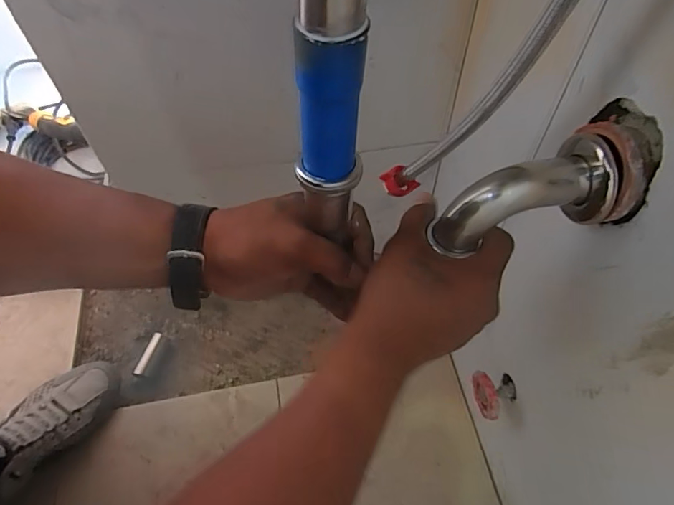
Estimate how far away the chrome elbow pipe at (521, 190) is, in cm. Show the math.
Edge pixels: (428, 227), (617, 175)
Physical size ≈ 13.0 cm
Apparent size = √((617 − 428)² + (227 − 175)²) = 196 px
Focal length ≈ 460 px
Depth = focal length × physical size ÷ apparent size = 460 × 13.0 ÷ 196 = 30.5 cm
